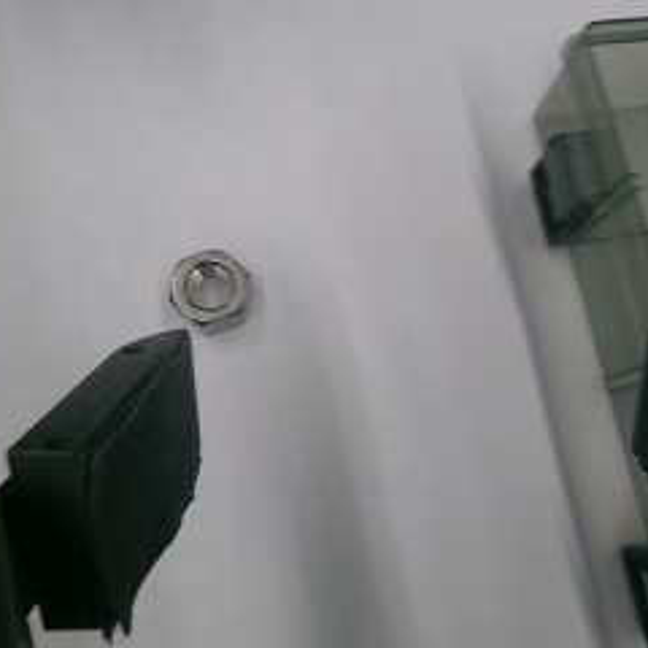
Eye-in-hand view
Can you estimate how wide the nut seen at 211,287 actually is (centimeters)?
2.4

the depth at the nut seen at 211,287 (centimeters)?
17.5

